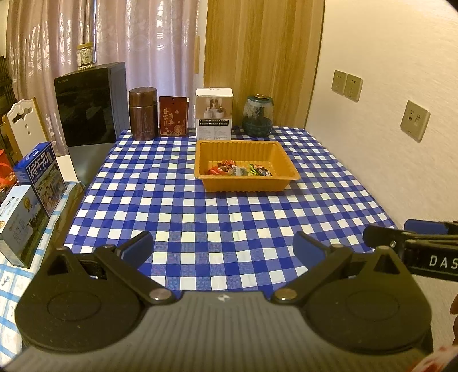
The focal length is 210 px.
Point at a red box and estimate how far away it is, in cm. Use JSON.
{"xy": [173, 119], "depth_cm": 78.3}
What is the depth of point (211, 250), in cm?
41.9
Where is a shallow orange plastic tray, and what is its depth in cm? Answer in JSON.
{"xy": [288, 160], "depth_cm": 61.0}
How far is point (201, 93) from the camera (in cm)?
73.3
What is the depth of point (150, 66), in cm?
146.4
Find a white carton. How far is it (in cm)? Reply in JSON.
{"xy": [214, 113], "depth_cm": 75.8}
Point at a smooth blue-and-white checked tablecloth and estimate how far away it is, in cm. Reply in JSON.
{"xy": [183, 211], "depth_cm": 50.5}
